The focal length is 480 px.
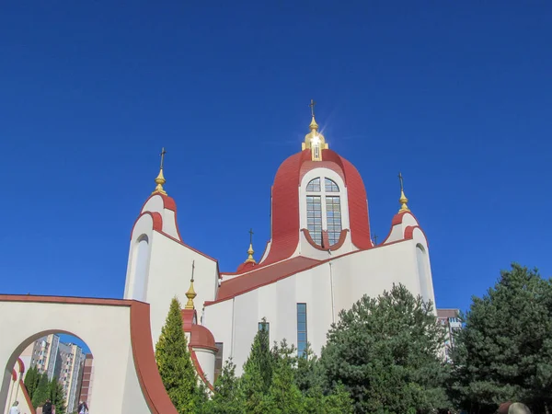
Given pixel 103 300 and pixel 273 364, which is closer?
pixel 103 300

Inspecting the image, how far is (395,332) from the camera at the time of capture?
12609 mm

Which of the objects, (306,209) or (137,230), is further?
(306,209)

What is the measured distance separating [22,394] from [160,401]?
7.47m

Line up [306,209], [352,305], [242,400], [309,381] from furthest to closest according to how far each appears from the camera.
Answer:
[306,209], [352,305], [309,381], [242,400]

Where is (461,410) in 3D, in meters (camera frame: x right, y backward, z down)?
(4.91, -12.60, 5.40)

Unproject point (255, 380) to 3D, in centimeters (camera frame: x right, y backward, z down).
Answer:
(-33, -749, 273)

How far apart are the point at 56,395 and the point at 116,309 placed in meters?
21.1

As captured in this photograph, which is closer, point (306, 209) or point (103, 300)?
point (103, 300)

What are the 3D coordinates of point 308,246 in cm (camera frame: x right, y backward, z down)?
(145, -2108, 173)

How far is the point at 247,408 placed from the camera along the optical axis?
23.5ft

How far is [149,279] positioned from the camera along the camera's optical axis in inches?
635

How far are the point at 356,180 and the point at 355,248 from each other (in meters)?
4.09

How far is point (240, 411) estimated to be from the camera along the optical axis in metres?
7.04

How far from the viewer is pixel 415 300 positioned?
1455 centimetres

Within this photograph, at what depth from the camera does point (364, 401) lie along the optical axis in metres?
11.0

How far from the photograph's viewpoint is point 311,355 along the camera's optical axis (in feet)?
48.6

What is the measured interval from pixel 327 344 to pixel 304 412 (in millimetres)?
6833

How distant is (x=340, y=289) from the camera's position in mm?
16797

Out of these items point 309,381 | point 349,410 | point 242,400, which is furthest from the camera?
point 309,381

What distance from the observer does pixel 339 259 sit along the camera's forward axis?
56.5ft

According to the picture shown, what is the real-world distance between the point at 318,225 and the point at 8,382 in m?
15.6

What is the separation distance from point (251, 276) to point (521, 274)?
10597 millimetres
